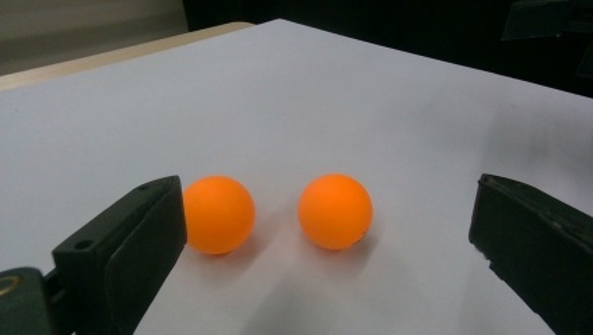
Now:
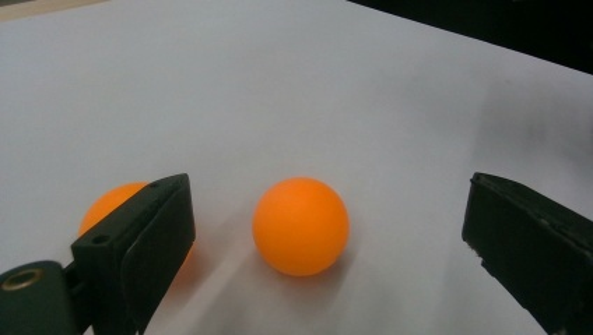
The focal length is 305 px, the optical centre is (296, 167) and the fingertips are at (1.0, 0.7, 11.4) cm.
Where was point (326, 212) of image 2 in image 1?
[354, 200]
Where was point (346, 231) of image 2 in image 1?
[370, 215]
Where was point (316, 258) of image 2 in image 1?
[346, 236]
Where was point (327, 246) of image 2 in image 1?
[355, 226]
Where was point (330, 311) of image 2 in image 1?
[358, 280]
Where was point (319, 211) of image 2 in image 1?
[349, 196]
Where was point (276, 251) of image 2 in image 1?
[315, 231]
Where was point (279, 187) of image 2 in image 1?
[317, 180]
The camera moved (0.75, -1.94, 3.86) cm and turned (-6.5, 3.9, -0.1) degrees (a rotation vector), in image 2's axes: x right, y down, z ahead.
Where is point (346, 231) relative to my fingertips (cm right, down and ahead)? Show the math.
Same point in image 1: (370, 215)
Lens distortion: small
With the camera's turn undone = (370, 215) rotated by (6.5, -3.9, 0.1) degrees = (348, 180)
Parallax in y = 180 - 231 = -51 px
Pixels from centre = 180 - 167 = 13 px
Depth = (focal length * move down - pixels from centre * move ahead) / parallax = (305 * (-1.94) - 13 * 3.86) / (-51) = (-591.7 - 50.18) / (-51) = -641.88 / (-51) = 12.6 cm
Right of the camera = (x - centre x) * depth / focal length = (346 - 296) * 12.6 / 305 = 2.1 cm
Down from the camera = (y - centre y) * depth / focal length = (231 - 167) * 12.6 / 305 = 2.6 cm
Offset = (right, down, depth) - fingertips = (2.1, 2.6, 12.6) - (1.0, 0.7, 11.4) = (1.1, 1.9, 1.2) cm
Is that point where the fingertips would close? no
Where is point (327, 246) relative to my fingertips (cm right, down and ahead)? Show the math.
Same point in image 1: (355, 226)
Lens distortion: small
With the camera's turn undone = (355, 226) rotated by (6.5, -3.9, 0.1) degrees = (333, 190)
Parallax in y = 190 - 246 = -56 px
Pixels from centre = 190 - 167 = 23 px
Depth = (focal length * move down - pixels from centre * move ahead) / parallax = (305 * (-1.94) - 23 * 3.86) / (-56) = (-591.7 - 88.78) / (-56) = -680.48 / (-56) = 12.2 cm
Right of the camera = (x - centre x) * depth / focal length = (327 - 296) * 12.2 / 305 = 1.2 cm
Down from the camera = (y - centre y) * depth / focal length = (246 - 167) * 12.2 / 305 = 3.2 cm
Offset = (right, down, depth) - fingertips = (1.2, 3.2, 12.2) - (1.0, 0.7, 11.4) = (0.2, 2.5, 0.8) cm
Is that point where the fingertips would close? no
